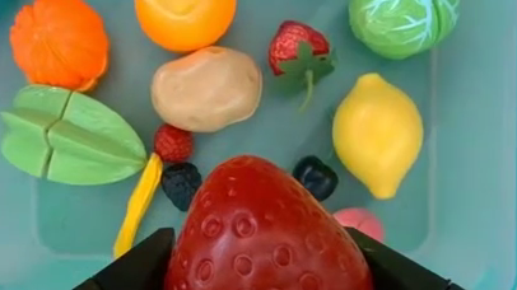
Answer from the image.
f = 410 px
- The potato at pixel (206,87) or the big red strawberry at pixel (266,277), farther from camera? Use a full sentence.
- Depth comparison of the potato at pixel (206,87) and the big red strawberry at pixel (266,277): the farther is the potato.
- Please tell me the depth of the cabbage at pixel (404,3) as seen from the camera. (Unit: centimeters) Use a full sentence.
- The range from the camera to the cabbage at pixel (404,3) is 19.1 centimeters.
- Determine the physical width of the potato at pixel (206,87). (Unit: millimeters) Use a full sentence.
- To fit around the potato at pixel (206,87), the fingers should spread 41 millimeters.
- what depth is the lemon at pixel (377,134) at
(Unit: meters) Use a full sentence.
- The lemon at pixel (377,134) has a depth from the camera of 0.199 meters.
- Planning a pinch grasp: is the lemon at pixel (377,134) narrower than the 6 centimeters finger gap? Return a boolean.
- true
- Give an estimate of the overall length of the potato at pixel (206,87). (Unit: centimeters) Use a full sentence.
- The physical length of the potato at pixel (206,87) comes to roughly 5.7 centimeters.
